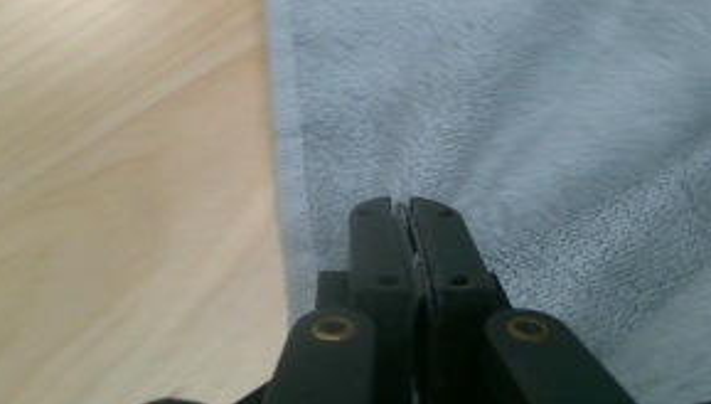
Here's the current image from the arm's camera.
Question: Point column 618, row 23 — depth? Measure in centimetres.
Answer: 16.0 cm.

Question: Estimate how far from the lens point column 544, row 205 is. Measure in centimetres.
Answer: 11.3 cm.

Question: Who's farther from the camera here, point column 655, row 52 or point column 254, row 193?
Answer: Point column 655, row 52.

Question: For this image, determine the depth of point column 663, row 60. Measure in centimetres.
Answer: 15.2 cm.

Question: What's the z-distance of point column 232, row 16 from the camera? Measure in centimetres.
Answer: 14.6 cm.

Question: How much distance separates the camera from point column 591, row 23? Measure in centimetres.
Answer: 15.7 cm.

